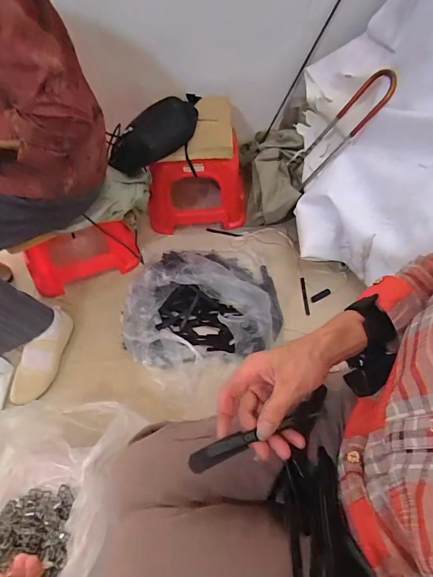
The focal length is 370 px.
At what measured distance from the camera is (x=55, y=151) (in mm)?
681

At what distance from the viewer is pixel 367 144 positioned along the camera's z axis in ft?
3.476

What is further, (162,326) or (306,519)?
(162,326)

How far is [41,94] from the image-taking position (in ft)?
2.012

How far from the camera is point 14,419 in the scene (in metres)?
0.676

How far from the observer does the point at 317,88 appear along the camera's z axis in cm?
115.8

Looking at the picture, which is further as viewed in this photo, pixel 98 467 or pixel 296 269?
pixel 296 269

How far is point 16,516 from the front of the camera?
0.595 m

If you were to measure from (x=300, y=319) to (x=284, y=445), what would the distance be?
728mm

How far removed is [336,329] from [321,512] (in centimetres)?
20.3

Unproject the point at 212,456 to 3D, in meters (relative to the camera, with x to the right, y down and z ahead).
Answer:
(-0.003, 0.149, 0.331)

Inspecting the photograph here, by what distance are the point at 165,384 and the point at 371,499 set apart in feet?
1.901

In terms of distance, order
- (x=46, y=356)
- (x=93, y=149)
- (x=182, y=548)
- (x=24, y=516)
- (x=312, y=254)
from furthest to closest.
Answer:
(x=312, y=254) → (x=46, y=356) → (x=93, y=149) → (x=24, y=516) → (x=182, y=548)

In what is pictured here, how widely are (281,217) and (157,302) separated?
539 mm

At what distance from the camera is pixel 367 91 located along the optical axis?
3.757 ft

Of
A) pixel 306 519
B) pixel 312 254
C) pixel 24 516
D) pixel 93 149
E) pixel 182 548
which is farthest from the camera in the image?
pixel 312 254

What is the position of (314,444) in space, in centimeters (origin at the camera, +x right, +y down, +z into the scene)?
(11.9, 19.0, 45.5)

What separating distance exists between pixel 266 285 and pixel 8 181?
700 mm

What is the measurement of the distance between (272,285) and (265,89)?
2.991 ft

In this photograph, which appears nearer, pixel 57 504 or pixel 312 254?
pixel 57 504

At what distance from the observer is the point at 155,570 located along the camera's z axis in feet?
1.134

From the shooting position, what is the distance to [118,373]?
968mm

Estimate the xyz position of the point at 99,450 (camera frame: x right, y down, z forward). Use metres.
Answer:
(-0.192, 0.267, 0.614)
